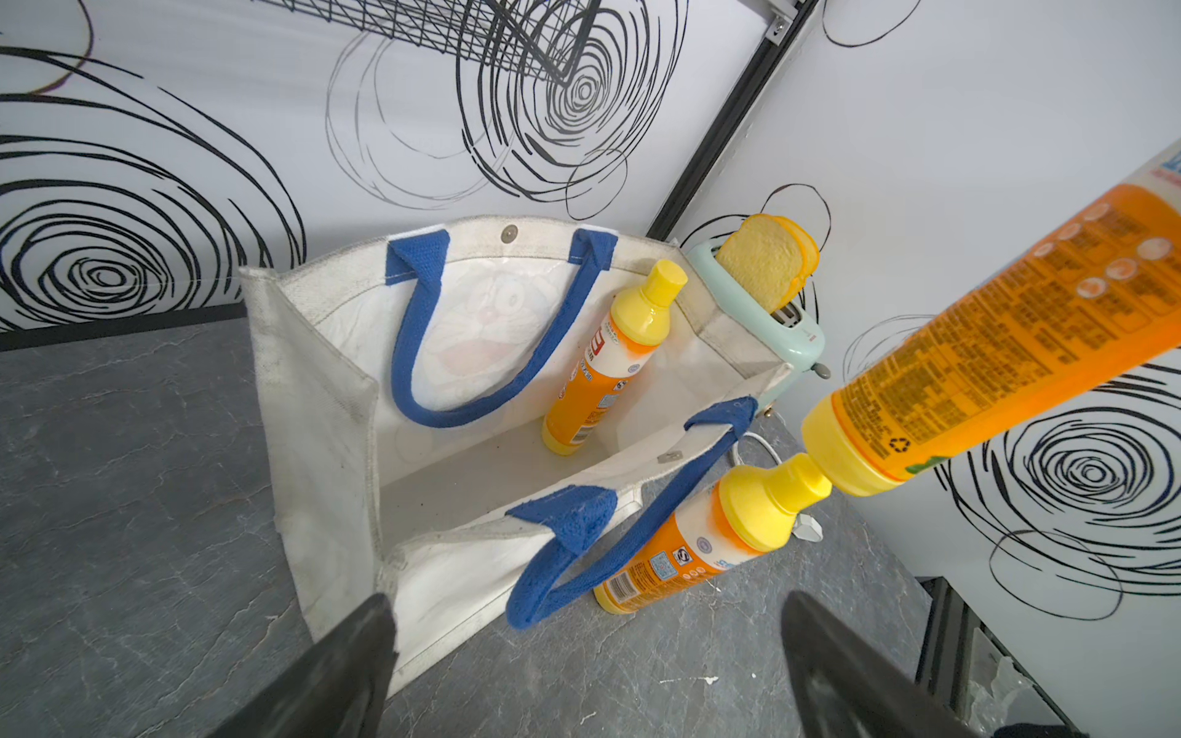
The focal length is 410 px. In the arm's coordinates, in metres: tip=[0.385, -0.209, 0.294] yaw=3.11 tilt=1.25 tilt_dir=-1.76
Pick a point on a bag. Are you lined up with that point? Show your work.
Bag: at (350, 375)
Where the gripper would land if lowered vertically: (407, 725)
Offset right in the picture ≈ -0.077 m
Offset up in the picture ≈ 0.080 m
Picture right, in the arm's axes = (cos(yaw), sin(yaw)) = (cos(3.11), sin(3.11)) = (-1.000, 0.032)
Picture up, in the arm's axes = (-sin(yaw), cos(yaw)) = (-0.032, -1.000)
Move = offset right × picture right + offset up × picture up = -0.077 × (-1.000, 0.032) + 0.080 × (-0.032, -1.000) = (0.074, -0.082) m
New position = tip + move = (0.385, -0.209) + (0.074, -0.082) = (0.459, -0.291) m
Distance to move = √(0.074² + (-0.082)²) = 0.110 m
Lined up (within 0.02 m)? 0.110 ≥ 0.02, so no
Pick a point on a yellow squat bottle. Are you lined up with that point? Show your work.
Yellow squat bottle: at (633, 329)
Where the gripper would land if lowered vertically: (407, 725)
Offset right in the picture ≈ 0.085 m
Offset up in the picture ≈ 0.225 m
Picture right, in the arm's axes = (cos(yaw), sin(yaw)) = (cos(3.11), sin(3.11)) = (-1.000, 0.032)
Picture up, in the arm's axes = (-sin(yaw), cos(yaw)) = (-0.032, -1.000)
Move = offset right × picture right + offset up × picture up = 0.085 × (-1.000, 0.032) + 0.225 × (-0.032, -1.000) = (-0.092, -0.222) m
New position = tip + move = (0.385, -0.209) + (-0.092, -0.222) = (0.293, -0.431) m
Distance to move = √((-0.092)² + (-0.222)²) = 0.240 m
Lined up (within 0.02 m)? 0.240 ≥ 0.02, so no
